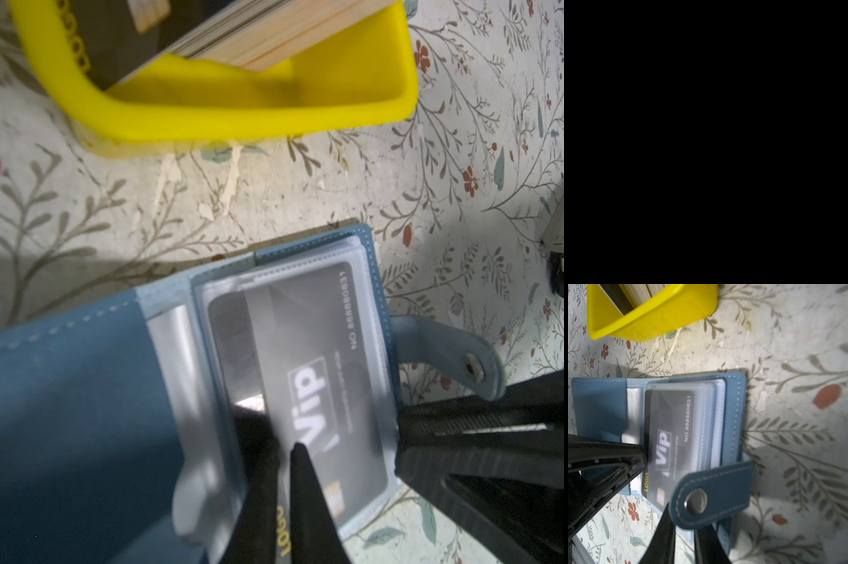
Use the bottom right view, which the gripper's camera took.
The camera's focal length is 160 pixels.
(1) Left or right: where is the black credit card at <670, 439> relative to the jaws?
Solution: left
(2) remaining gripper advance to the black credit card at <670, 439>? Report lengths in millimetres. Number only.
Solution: 21
